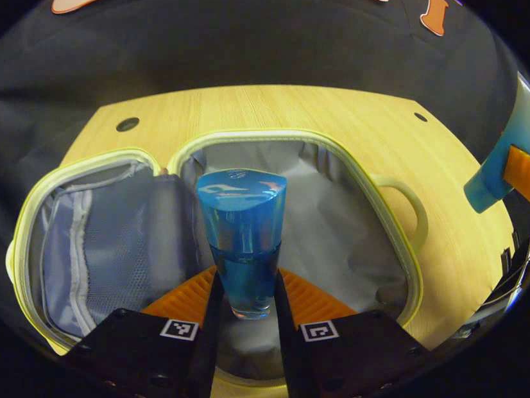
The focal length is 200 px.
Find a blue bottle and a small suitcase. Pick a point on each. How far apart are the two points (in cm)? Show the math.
Blue bottle: pixel (242, 229), depth ≈ 8.2 cm
Small suitcase: pixel (385, 203), depth ≈ 17.4 cm
Gap in the image plane ≈ 14.1 cm
Depth gap = 17.4 - 8.2 = 9.2 cm
Total distance = √(gap in the image plane² + depth gap²) = √(14.1² + 9.2²) = 16.8 cm
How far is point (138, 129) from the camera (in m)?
0.389
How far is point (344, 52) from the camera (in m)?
0.403
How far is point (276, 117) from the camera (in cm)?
42.9
